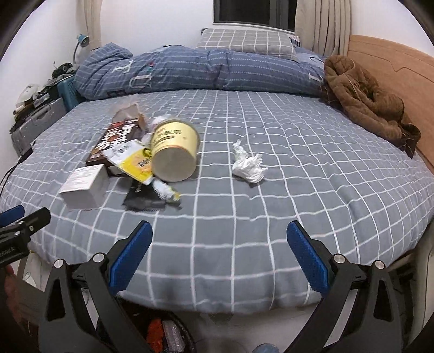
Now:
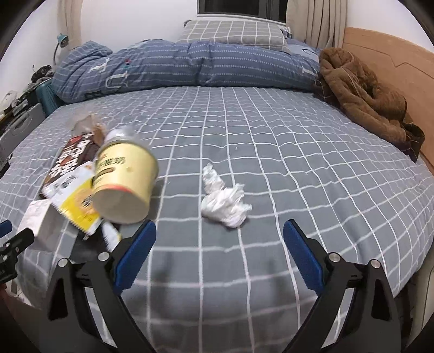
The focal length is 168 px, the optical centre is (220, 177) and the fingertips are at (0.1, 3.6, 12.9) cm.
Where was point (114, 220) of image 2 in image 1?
[163, 178]
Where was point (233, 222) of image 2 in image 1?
[254, 179]
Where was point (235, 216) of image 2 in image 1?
[256, 175]
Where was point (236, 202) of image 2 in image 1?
[256, 166]
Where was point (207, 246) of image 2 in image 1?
[237, 193]
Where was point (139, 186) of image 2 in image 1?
[191, 150]
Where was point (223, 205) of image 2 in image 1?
[248, 165]
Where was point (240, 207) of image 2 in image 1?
[259, 169]
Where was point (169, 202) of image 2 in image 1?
[206, 168]
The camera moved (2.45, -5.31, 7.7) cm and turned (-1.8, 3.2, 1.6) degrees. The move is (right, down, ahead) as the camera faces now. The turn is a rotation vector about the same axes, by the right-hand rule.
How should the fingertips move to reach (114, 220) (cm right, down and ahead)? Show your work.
In image 1: (163, 178)
Lens distortion: too large to triangulate
Estimated depth ≈ 15.8 cm
Right of the camera ≈ -12.1 cm
Down from the camera ≈ 4.9 cm
Offset = (right, down, depth) - fingertips = (-12.1, 4.9, 15.8) - (0.1, 3.6, 12.9) = (-12.2, 1.3, 2.9) cm
Is that point where the fingertips would close? no
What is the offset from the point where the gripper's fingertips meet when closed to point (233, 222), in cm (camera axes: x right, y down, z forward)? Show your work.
In image 1: (254, 179)
Lens distortion: small
Corrected for the turn = (254, 179) rotated by (1.8, -3.2, -1.6) degrees = (244, 173)
Shift in y = 173 - 222 = -49 px
Pixels from centre = 173 - 177 = -4 px
Depth = (focal length · move down - pixels from centre · move ahead) / shift = (168 · (-5.31) - (-4) · 7.7) / (-49) = (-892.08 - (-30.8)) / (-49) = -861.28 / (-49) = 17.6 cm
Right of the camera ≈ 1.3 cm
Down from the camera ≈ 4.9 cm
Offset = (right, down, depth) - fingertips = (1.3, 4.9, 17.6) - (0.1, 3.6, 12.9) = (1.2, 1.3, 4.7) cm
Is that point where the fingertips would close? no
